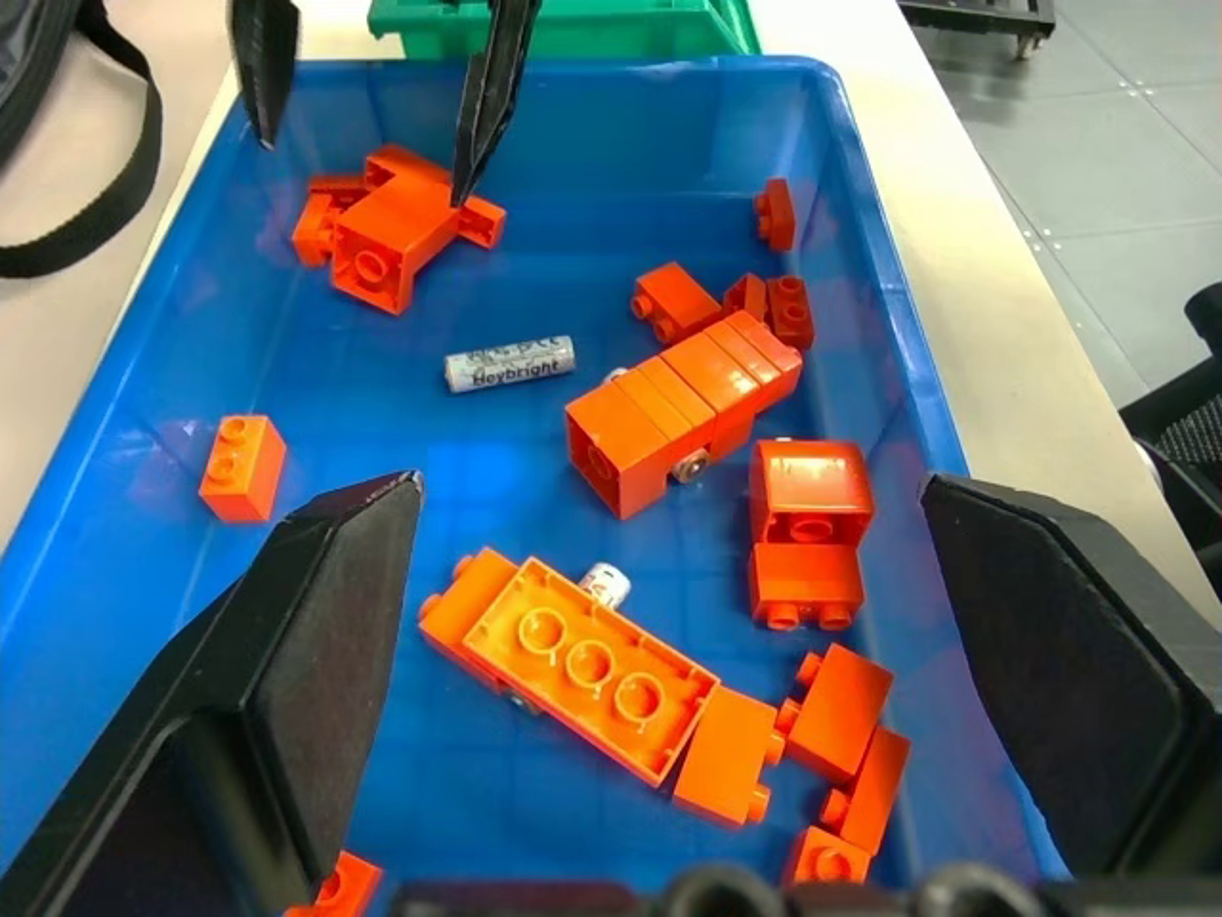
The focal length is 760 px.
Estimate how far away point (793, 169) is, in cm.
30.2
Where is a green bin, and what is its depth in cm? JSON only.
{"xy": [659, 29], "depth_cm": 29.5}
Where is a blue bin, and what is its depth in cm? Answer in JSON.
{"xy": [485, 778], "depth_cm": 19.2}
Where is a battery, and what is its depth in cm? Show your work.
Position in the image: (489, 367)
Edges: (445, 375), (573, 352)
Size in pixels = sqrt((573 - 445)**2 + (375 - 352)**2) = 130 px
Actual size ~ 4.4 cm
Distance = focal length * actual size / size in pixels = 760 * 4.4 / 130 = 25.7 cm
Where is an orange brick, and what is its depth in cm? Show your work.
Position in the image: (239, 486)
Edges: (231, 520), (256, 416)
Size in pixels = sqrt((256 - 231)**2 + (520 - 416)**2) = 107 px
Actual size ~ 3.3 cm
Distance = focal length * actual size / size in pixels = 760 * 3.3 / 107 = 23.4 cm
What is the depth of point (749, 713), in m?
0.186
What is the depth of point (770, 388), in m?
0.235
